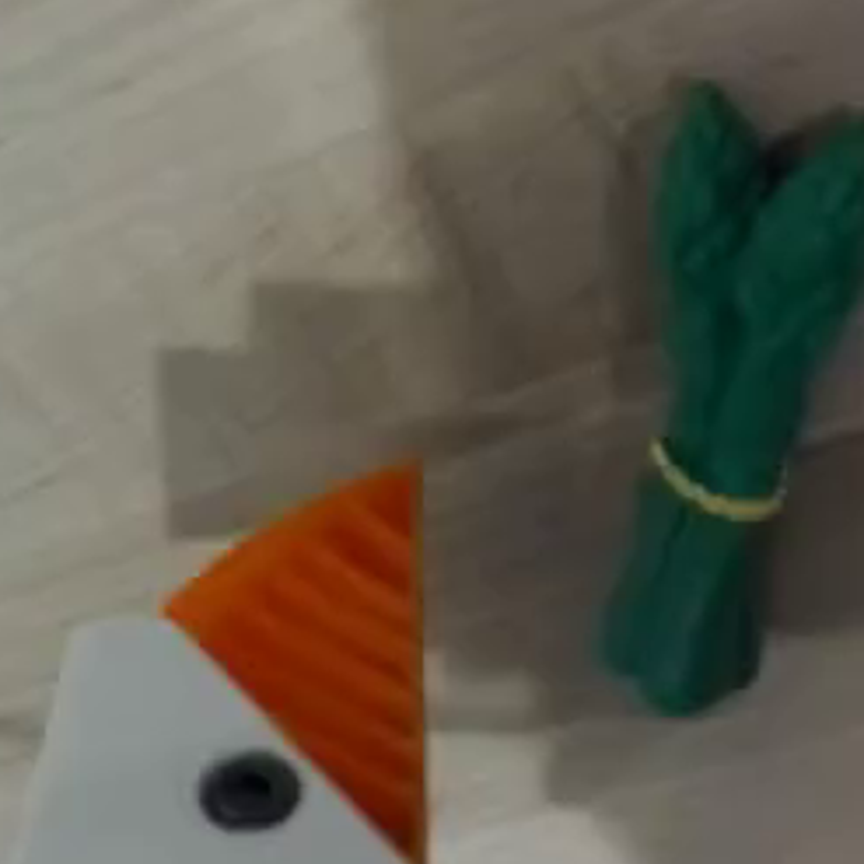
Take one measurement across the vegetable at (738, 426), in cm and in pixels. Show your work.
True size ~ 9.1 cm
Endpoints: (697, 712), (781, 131)
Size in pixels = sqrt((781 - 697)**2 + (712 - 131)**2) = 587 px
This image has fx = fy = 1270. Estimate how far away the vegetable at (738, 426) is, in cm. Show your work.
Distance from the camera = focal length * true size / size in pixels = 1270 * 9.1 / 587 = 19.7 cm
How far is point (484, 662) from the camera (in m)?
0.23
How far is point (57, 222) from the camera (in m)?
0.19
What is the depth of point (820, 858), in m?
0.24
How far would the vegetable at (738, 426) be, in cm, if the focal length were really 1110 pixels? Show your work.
Distance from the camera = focal length * true size / size in pixels = 1110 * 9.1 / 587 = 17.2 cm
